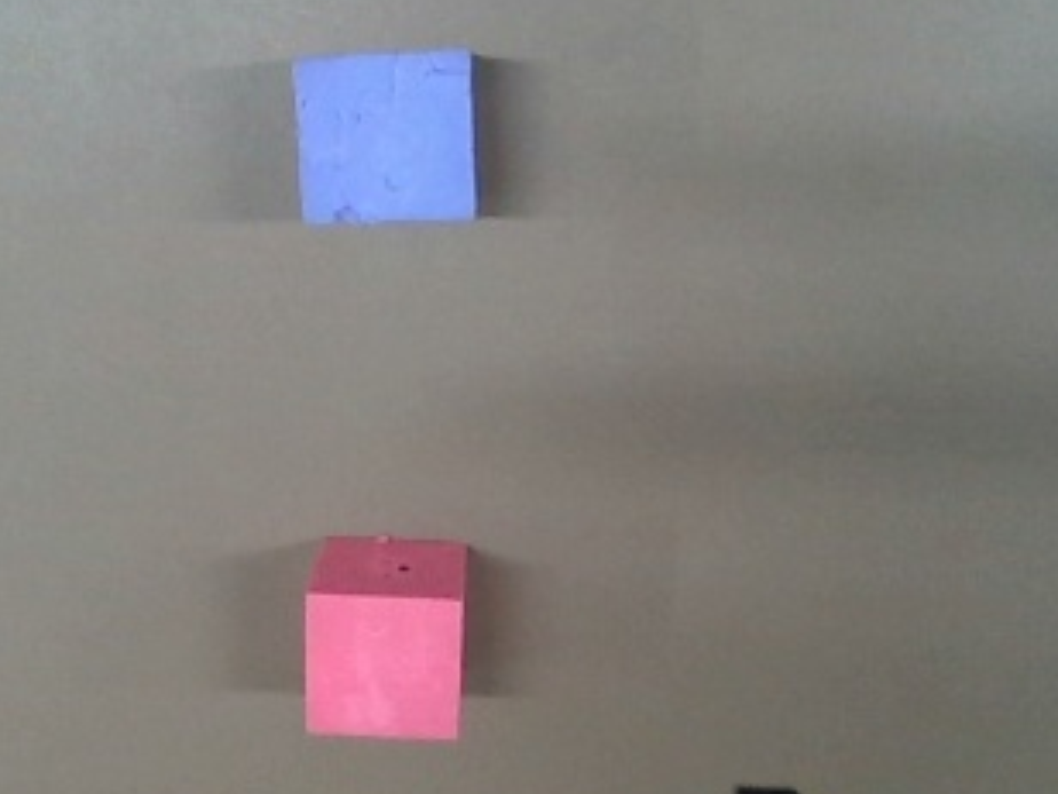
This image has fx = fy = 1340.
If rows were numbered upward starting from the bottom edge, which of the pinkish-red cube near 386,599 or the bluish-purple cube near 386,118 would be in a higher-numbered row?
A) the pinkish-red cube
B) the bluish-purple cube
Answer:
B
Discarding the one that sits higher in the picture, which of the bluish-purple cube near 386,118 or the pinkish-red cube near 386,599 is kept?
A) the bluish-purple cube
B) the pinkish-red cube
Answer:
B
